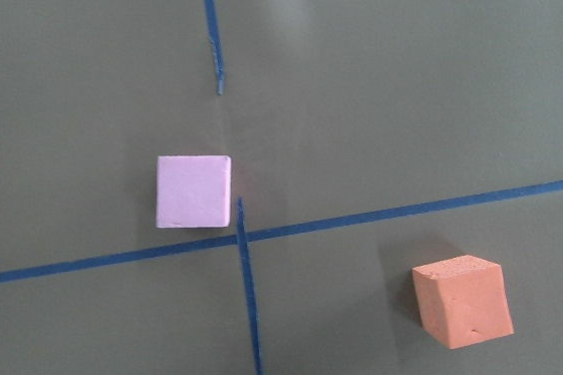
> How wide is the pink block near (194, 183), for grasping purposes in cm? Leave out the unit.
5.8
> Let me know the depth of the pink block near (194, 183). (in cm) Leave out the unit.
36.8
